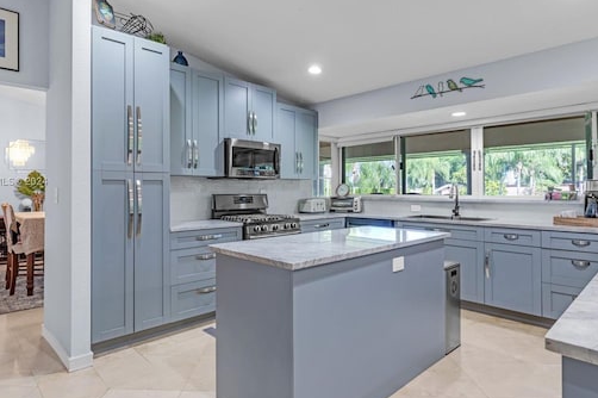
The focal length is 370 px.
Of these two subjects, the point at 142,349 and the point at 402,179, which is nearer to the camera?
the point at 142,349

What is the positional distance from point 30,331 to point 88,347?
102 centimetres

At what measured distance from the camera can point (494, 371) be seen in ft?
8.52

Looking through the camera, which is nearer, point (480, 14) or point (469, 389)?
point (469, 389)

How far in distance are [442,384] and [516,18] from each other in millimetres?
2717

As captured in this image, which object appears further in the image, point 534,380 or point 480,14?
point 480,14

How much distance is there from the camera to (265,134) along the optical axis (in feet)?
14.2

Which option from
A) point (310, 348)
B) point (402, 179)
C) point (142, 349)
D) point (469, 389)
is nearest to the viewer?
point (310, 348)

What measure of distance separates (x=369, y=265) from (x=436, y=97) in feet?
8.72

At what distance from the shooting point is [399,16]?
304 cm

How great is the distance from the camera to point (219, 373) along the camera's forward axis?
6.89 ft

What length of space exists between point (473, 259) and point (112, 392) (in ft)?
10.8

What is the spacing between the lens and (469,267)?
151 inches

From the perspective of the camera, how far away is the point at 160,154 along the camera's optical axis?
9.82ft

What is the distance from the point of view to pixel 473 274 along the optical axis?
3.81m

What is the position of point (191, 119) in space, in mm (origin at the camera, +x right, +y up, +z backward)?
(-1056, 776, -3550)

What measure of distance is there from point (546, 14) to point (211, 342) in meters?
3.61

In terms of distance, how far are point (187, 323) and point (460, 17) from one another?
3.45m

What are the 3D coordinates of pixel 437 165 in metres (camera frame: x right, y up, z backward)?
(1.75, 0.44, -4.85)

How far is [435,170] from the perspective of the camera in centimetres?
487

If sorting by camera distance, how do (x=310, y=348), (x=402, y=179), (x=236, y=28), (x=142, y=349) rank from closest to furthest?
(x=310, y=348) < (x=142, y=349) < (x=236, y=28) < (x=402, y=179)

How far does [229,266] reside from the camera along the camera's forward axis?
203cm

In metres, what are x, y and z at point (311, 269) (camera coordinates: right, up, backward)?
(0.06, -0.33, -1.78)
